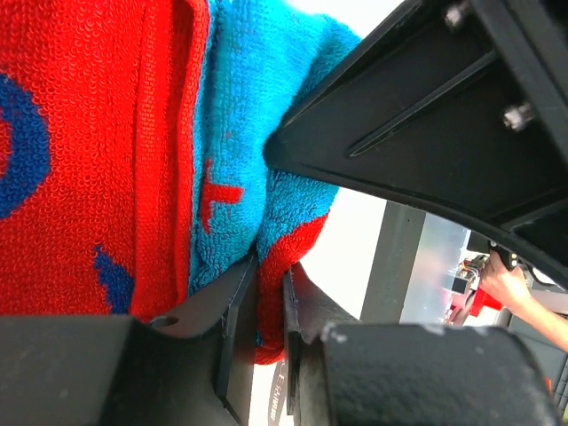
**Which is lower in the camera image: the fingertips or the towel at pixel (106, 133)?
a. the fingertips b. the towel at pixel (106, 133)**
a

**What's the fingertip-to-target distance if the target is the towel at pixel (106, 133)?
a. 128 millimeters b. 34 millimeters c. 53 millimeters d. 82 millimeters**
d

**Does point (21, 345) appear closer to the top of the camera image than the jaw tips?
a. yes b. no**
b

